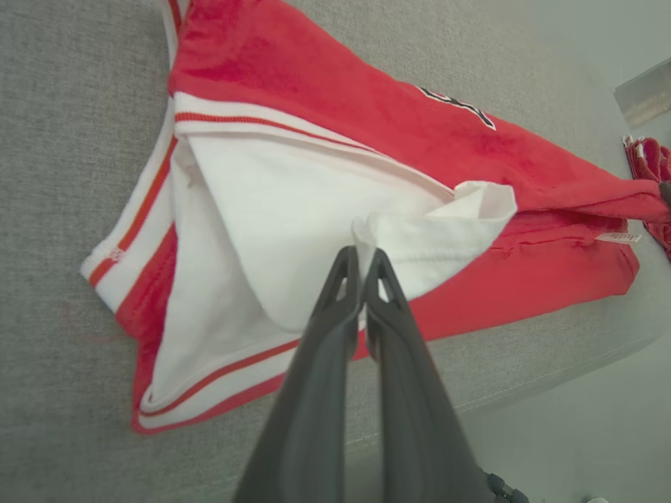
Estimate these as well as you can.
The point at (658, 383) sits 1127 mm from the camera.
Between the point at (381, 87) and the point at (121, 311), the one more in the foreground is the point at (121, 311).
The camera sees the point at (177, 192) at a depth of 127 mm.
